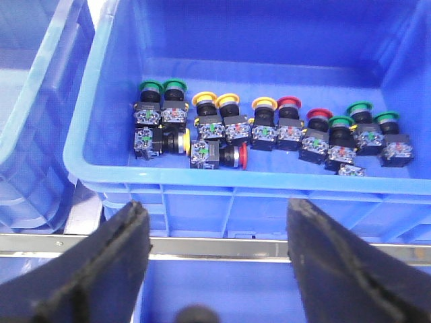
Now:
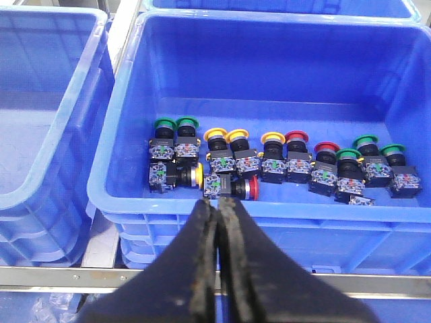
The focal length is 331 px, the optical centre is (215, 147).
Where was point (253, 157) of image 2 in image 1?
[243, 124]
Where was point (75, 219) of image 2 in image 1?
[56, 185]
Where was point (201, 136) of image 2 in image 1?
[189, 100]
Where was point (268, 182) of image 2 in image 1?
[257, 149]
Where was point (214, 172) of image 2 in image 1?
[202, 139]
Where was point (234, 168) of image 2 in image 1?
[223, 135]
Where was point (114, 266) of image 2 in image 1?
hidden
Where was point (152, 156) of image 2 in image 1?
[137, 121]
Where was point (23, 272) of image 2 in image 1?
[3, 239]
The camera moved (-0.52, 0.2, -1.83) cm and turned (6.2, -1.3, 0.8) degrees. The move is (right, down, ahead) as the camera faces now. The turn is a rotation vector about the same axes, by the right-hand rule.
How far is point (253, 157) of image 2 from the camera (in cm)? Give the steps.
Match in image 1: (243, 124)
Lens distortion: small
Corrected for the turn = (243, 124) rotated by (-6.2, 1.3, -0.8) degrees = (250, 159)
Disparity in x = 250 - 253 = -3 px, too small to triangulate
Depth by eye ≈ 47.8 cm
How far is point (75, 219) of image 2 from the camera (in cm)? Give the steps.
Match in image 1: (56, 185)
Lens distortion: small
Corrected for the turn = (56, 185) rotated by (-6.2, 1.3, -0.8) degrees = (63, 223)
Disparity in x = 63 - 75 = -12 px
Pixels from centre = 63 - 215 = -152 px
Depth = (focal length · move right - pixels from centre · move ahead) / disparity = (331 · (-0.52) - (-152) · (-1.83)) / (-12) = (-172.12 - 278.16) / (-12) = -450.28 / (-12) = 37.5 cm
